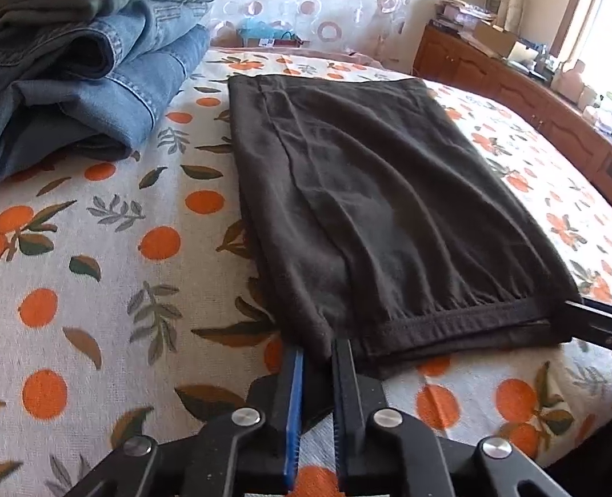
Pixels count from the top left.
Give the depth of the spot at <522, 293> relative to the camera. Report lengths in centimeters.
It's 16.7 cm away.
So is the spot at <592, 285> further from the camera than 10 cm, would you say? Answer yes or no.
Yes.
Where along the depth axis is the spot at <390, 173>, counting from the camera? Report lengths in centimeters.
I'd estimate 20.6 cm.
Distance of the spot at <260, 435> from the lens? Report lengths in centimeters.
About 7.0 cm.
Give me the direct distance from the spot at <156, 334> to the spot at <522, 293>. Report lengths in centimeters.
They're about 18.0 cm apart.
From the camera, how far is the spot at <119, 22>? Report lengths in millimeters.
Roughly 135 mm.
